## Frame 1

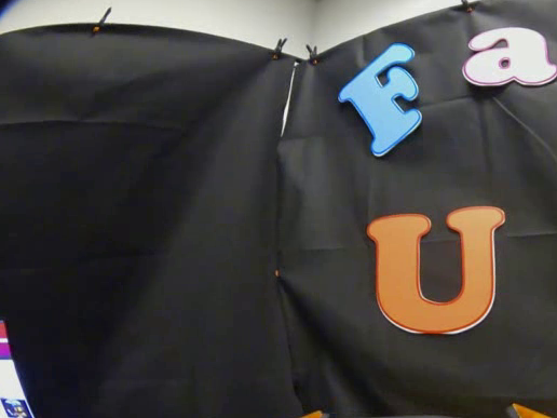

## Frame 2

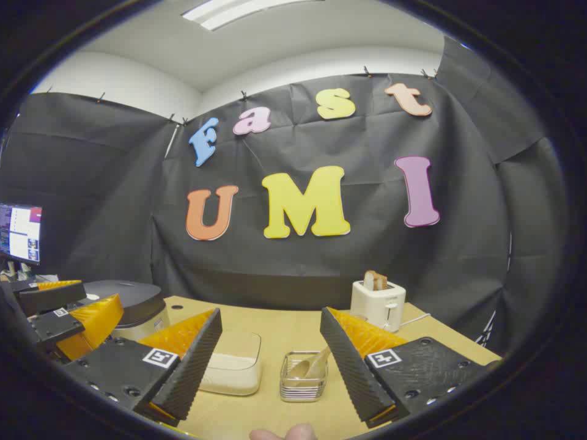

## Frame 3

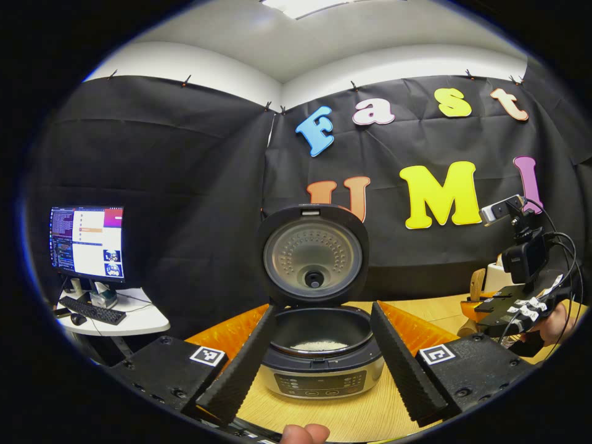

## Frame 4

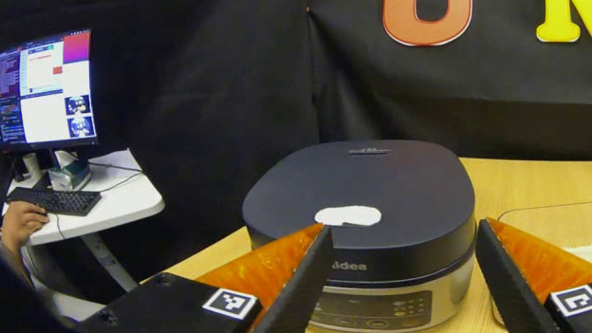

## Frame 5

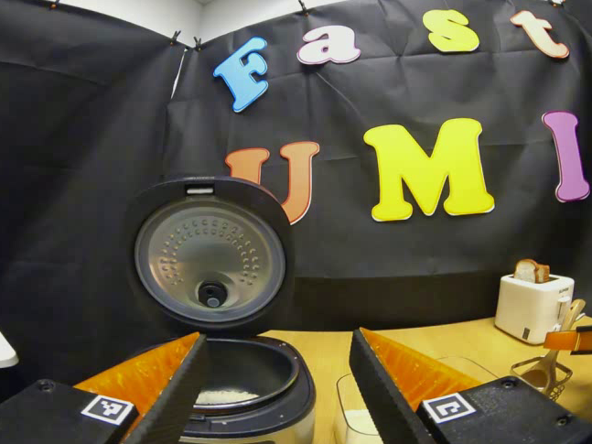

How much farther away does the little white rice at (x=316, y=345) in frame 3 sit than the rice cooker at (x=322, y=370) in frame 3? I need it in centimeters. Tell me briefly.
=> The little white rice at (x=316, y=345) in frame 3 is 17 centimetres farther back.
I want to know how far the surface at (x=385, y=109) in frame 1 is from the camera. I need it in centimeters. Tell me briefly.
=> Depth: 79 centimetres.
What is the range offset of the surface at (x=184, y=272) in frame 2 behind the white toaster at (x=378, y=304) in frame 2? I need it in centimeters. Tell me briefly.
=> 43 centimetres, approximately.
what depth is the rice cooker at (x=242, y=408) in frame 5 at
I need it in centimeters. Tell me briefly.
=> Around 19 centimetres.
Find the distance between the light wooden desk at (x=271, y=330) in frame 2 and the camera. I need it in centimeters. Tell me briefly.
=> I'd say 57 centimetres.
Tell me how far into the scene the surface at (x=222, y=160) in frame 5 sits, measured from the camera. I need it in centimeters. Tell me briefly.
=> Maybe 93 centimetres.
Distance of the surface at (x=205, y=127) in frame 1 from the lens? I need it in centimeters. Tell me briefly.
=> The surface at (x=205, y=127) in frame 1 sits about 92 centimetres away.
